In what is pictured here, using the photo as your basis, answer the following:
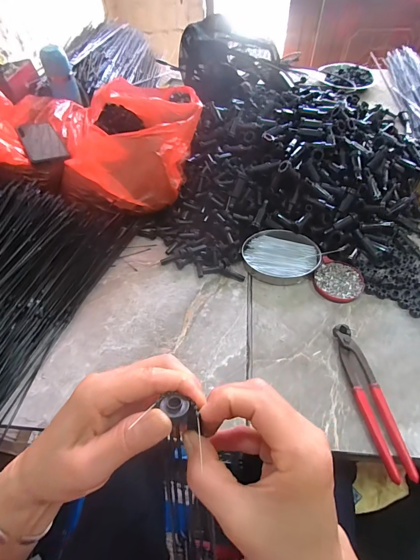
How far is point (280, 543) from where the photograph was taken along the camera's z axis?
0.169 metres

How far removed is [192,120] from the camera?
0.601m

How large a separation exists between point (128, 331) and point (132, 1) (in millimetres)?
1710

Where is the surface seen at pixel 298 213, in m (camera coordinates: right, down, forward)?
(0.168, -0.126, 0.584)

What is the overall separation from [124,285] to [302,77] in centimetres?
89.7

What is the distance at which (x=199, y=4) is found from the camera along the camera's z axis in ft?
4.846

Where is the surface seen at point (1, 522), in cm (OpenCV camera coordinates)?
(-14.4, 16.7, 21.4)

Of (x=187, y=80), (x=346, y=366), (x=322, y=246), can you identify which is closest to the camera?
(x=346, y=366)

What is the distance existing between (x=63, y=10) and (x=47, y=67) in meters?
0.541

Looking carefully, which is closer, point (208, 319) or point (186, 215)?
point (208, 319)

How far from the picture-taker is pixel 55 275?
51.2 cm

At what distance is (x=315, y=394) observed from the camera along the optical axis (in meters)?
0.428

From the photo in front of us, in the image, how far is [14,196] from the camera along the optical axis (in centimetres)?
53.9

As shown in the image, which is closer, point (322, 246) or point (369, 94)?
point (322, 246)

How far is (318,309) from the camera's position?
1.664 ft

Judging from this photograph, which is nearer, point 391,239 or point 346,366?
point 346,366

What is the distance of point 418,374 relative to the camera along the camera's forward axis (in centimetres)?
44.1

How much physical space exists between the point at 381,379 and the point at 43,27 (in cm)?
132.6

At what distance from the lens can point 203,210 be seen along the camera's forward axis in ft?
1.994

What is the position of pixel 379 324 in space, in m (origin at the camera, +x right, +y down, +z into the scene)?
(0.270, 0.070, 0.491)

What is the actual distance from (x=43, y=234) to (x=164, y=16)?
153.1cm

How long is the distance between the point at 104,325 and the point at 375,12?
2.007 metres

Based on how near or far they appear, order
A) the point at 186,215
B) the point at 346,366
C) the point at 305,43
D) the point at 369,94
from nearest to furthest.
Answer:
the point at 346,366, the point at 186,215, the point at 369,94, the point at 305,43
